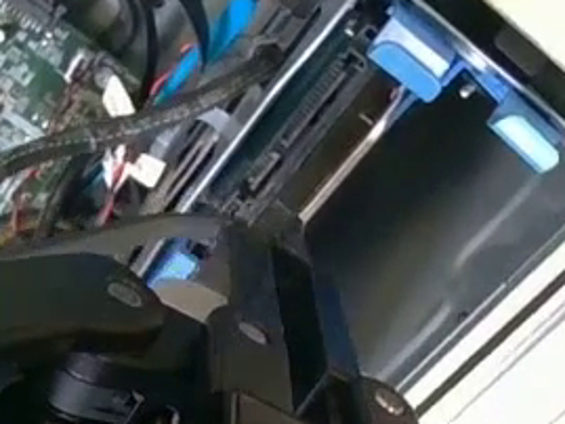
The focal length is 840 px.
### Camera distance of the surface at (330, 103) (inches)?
Around 7.4 inches

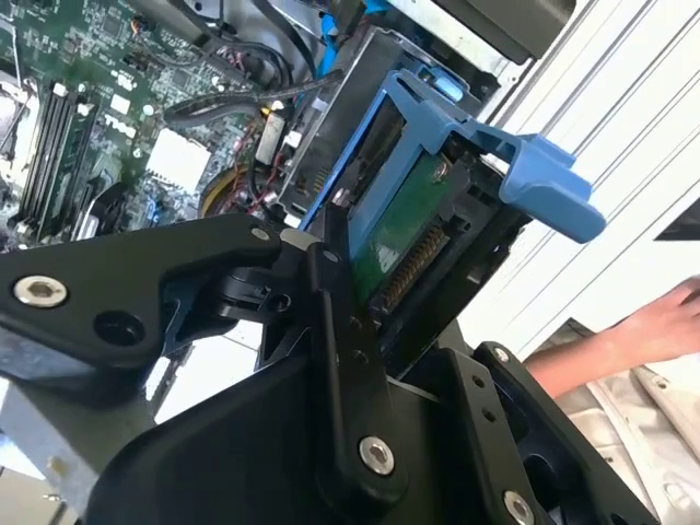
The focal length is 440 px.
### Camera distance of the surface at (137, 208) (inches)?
Around 16.2 inches

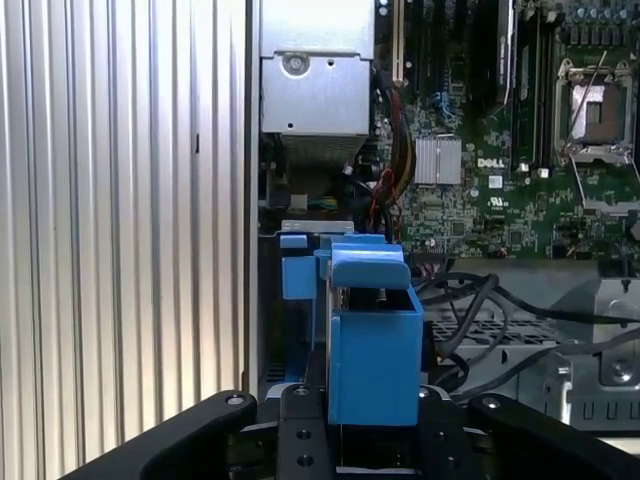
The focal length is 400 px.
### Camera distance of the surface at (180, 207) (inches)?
Around 15.0 inches

